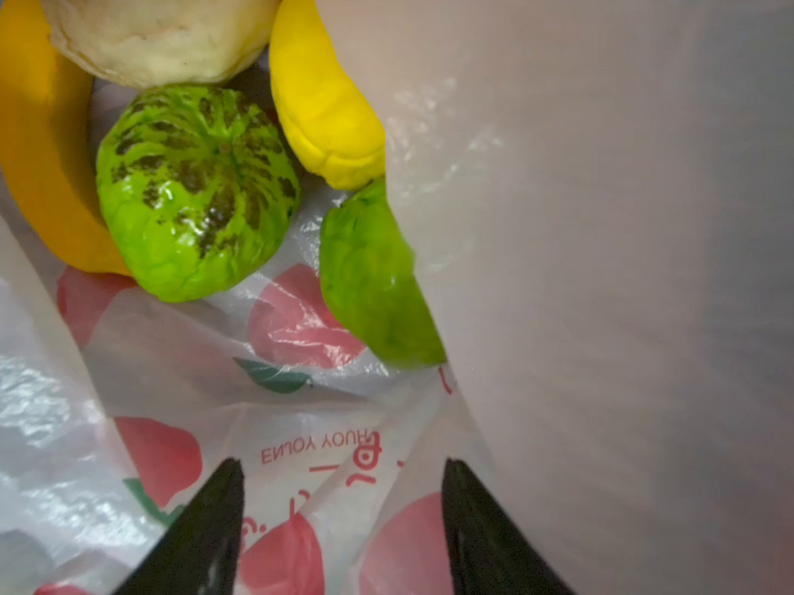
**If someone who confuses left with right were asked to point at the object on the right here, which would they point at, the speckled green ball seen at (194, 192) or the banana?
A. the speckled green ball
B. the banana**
B

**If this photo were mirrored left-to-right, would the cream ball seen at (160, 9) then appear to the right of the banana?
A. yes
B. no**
B

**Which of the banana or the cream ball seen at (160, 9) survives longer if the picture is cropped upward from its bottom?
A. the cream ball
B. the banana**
A

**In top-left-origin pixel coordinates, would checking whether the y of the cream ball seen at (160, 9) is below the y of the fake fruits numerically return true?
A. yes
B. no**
A

